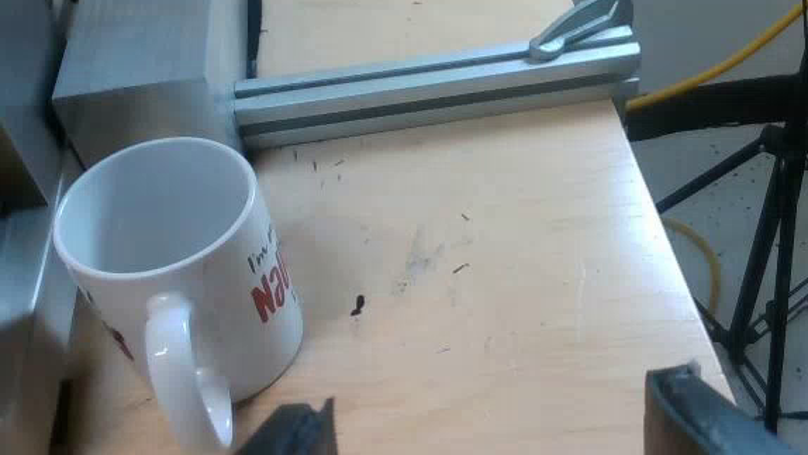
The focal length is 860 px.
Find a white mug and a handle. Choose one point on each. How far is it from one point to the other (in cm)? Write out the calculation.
White mug: pixel (166, 241), depth ~ 40.6 cm
Handle: pixel (192, 392), depth ~ 32.0 cm
Gap in the image plane ~ 6.9 cm
Depth gap = 40.6 - 32.0 = 8.6 cm
Straight-line distance = sqrt(gap in the image plane**2 + depth gap**2) = sqrt(6.9**2 + 8.6**2) = 11.0 cm
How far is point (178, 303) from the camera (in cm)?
33.2
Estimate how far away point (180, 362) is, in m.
0.318
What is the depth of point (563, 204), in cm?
46.9
